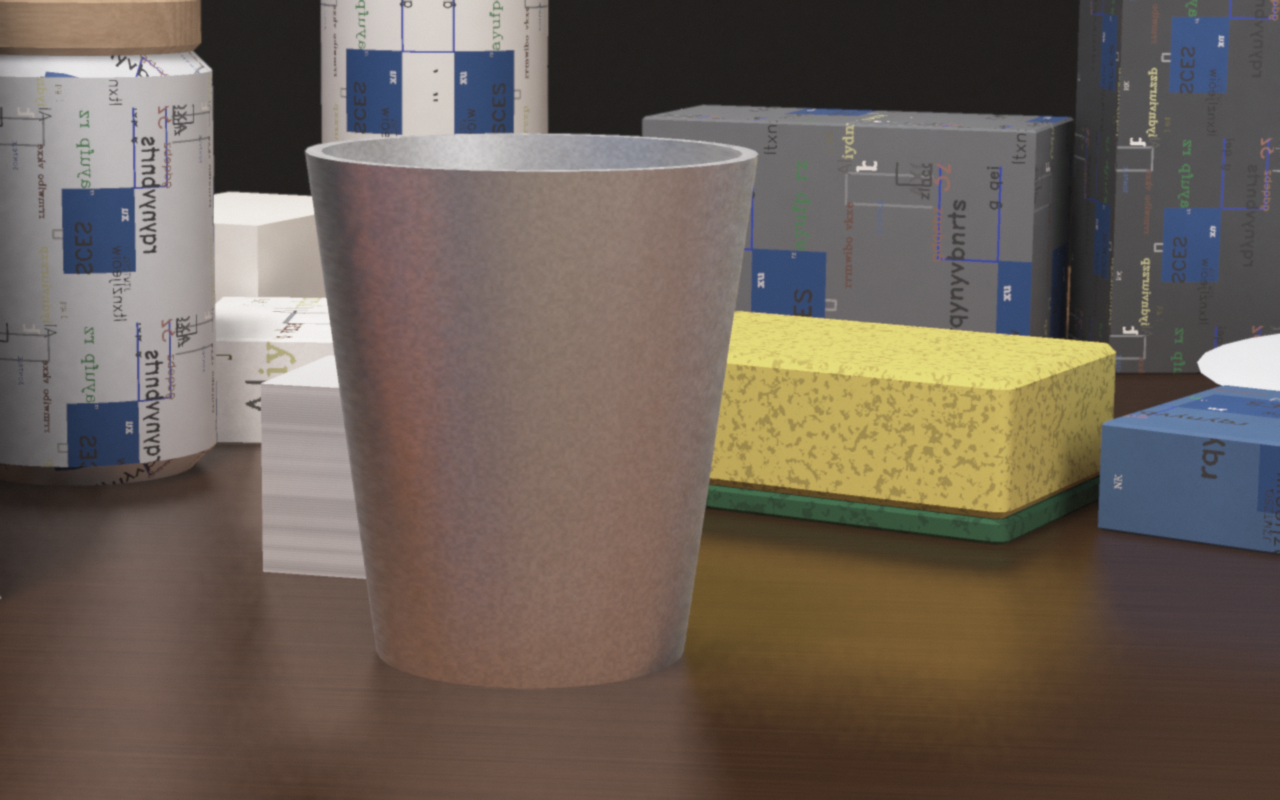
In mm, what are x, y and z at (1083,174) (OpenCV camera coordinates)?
(146, -74, 951)

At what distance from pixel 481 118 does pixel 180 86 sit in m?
0.379

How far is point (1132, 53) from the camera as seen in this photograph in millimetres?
904

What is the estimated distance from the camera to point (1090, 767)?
498 mm

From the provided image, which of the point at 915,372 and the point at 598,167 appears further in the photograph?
the point at 915,372

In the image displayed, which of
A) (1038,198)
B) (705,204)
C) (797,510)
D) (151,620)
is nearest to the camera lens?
(705,204)

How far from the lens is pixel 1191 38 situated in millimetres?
905

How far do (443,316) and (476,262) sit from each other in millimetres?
12

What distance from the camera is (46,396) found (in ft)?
2.361

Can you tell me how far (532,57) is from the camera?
3.646 feet

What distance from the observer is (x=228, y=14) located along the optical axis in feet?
14.534

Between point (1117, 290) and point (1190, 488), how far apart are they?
250 mm

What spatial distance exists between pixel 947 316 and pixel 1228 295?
90 millimetres

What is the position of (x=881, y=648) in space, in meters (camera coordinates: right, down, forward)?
(0.048, 0.050, 0.577)

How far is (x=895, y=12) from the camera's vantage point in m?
5.010

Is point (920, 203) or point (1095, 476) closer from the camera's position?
point (1095, 476)

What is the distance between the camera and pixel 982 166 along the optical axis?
90.8cm
